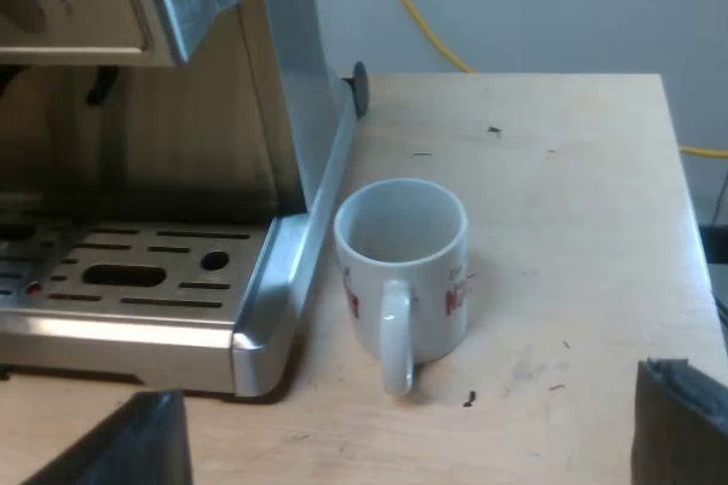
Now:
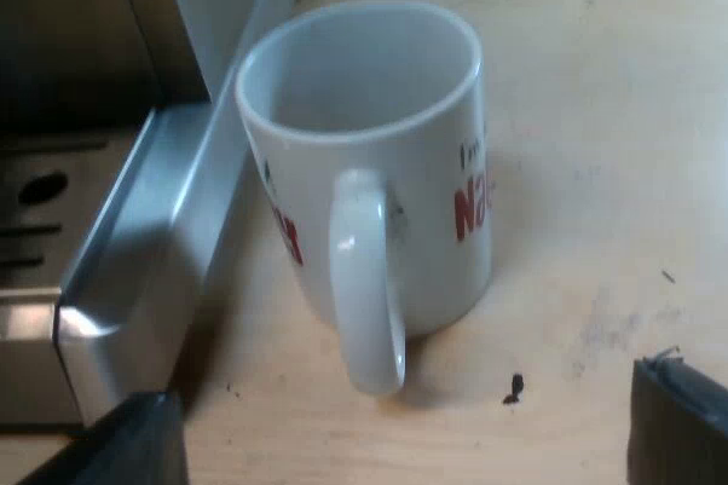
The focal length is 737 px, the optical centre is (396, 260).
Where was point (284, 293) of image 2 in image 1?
[342, 330]
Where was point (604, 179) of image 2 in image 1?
[540, 278]
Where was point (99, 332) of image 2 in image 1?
[253, 347]
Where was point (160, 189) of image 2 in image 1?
[282, 266]
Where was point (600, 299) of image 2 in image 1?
[525, 352]
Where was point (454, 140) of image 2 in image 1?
[447, 267]
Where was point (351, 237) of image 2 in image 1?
[391, 314]
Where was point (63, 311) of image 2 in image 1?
[235, 334]
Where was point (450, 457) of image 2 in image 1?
[431, 432]
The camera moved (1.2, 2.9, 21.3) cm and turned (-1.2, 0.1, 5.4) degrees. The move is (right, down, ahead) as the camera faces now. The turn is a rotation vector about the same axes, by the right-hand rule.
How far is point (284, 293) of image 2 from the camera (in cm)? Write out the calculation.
Match in image 1: (342, 330)
Lens distortion: small
With the camera's turn undone = (342, 330) rotated by (1.2, -0.1, -5.4) degrees = (347, 319)
Disparity in x = 347 - 284 = 63 px
Pixels from centre = 347 - 396 = -49 px
Depth = (focal length × move right - pixels from centre × move ahead) / disparity = (737 × 1.2 - (-49) × 21.3) / 63 = (884.4 - (-1043.7)) / 63 = 1928.1 / 63 = 30.6 cm
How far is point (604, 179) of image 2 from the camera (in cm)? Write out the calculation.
Match in image 1: (540, 278)
Lens distortion: small
With the camera's turn undone = (540, 278) rotated by (1.2, -0.1, -5.4) degrees = (539, 249)
Disparity in y = 249 - 179 = 70 px
Pixels from centre = 249 - 260 = -11 px
Depth = (focal length × move down - pixels from centre × move ahead) / disparity = (737 × 2.9 - (-11) × 21.3) / 70 = (2137.3 - (-234.3)) / 70 = 2371.6 / 70 = 33.9 cm
